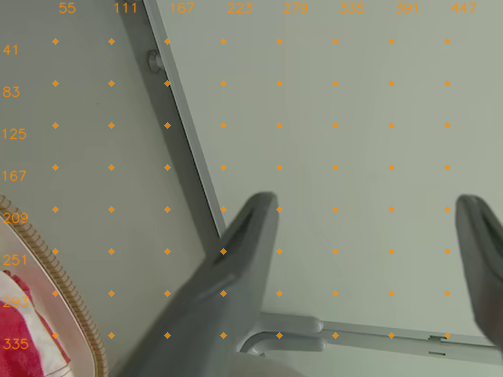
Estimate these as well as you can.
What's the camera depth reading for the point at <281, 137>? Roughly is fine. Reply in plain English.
In this image, the depth of the point at <281, 137> is roughly 0.72 meters.
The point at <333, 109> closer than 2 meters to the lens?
yes
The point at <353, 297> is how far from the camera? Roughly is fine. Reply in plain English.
The point at <353, 297> is at a depth of 0.88 meters.
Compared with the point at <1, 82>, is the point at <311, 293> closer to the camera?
no
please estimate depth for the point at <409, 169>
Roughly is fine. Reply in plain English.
The point at <409, 169> sits 0.66 meters from the camera.
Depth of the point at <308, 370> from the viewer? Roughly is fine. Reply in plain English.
The estimated depth of the point at <308, 370> from the camera is 1.07 meters.
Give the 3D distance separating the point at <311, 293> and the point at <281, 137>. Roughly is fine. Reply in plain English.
The Euclidean distance from the point at <311, 293> to the point at <281, 137> measures 0.37 meters.
